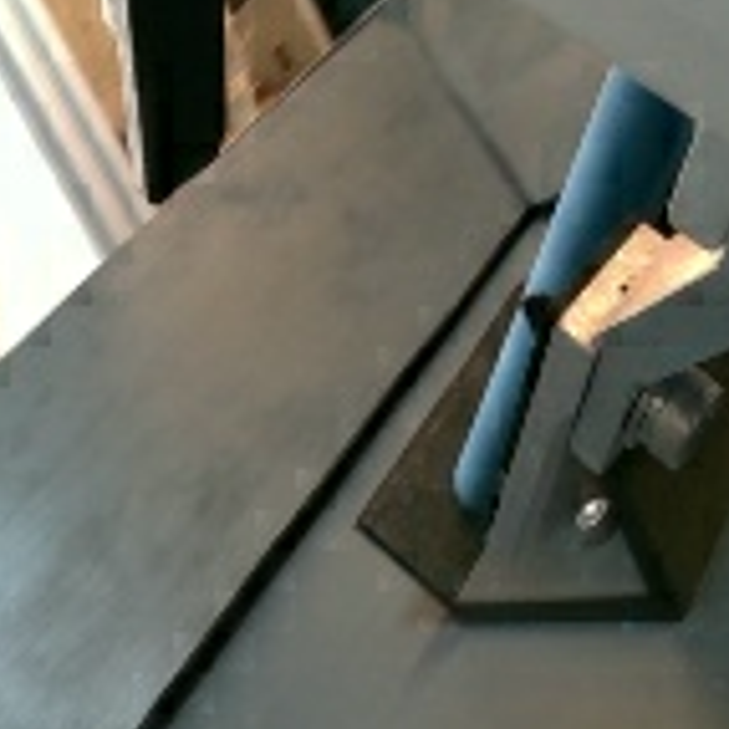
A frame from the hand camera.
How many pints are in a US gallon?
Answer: There are 8 pints in a US gallon.
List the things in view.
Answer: Grey surface, blue strip, angled grey bracket, round knob, dark base plate
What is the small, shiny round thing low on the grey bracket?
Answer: It looks like a metal screw or bolt head.
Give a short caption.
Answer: Blue piece leaning beside a grey bracket
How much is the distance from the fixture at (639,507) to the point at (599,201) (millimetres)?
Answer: 57mm
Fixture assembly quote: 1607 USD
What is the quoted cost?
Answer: The quoted cost is 1607 USD.
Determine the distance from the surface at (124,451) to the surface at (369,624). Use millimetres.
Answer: 183mm
